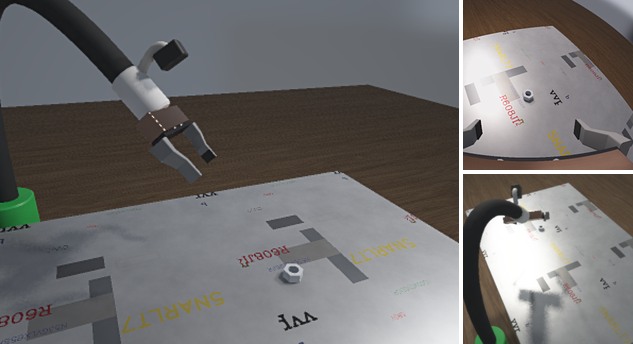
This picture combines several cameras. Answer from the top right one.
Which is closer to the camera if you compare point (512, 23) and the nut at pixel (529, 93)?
nut at pixel (529, 93)

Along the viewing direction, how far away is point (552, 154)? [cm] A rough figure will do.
27

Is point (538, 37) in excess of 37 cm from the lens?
yes

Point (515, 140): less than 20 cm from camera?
no

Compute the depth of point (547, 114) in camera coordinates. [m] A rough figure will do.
0.33

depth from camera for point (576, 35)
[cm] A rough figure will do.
237

